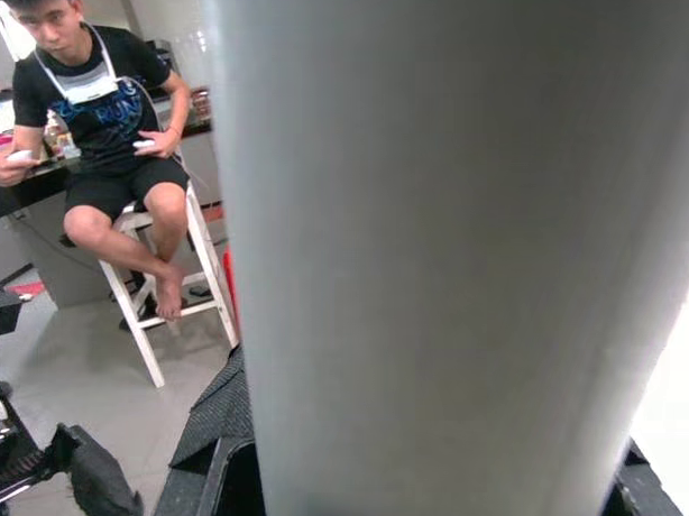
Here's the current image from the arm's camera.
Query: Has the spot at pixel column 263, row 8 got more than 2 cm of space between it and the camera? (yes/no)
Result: Yes
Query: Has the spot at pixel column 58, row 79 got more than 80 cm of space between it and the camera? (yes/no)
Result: Yes
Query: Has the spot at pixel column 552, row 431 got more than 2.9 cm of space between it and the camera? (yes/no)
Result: Yes
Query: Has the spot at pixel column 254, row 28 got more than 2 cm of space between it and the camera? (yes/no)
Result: Yes
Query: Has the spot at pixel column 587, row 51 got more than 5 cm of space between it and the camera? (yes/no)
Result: No
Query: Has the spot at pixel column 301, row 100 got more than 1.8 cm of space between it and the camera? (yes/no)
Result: Yes
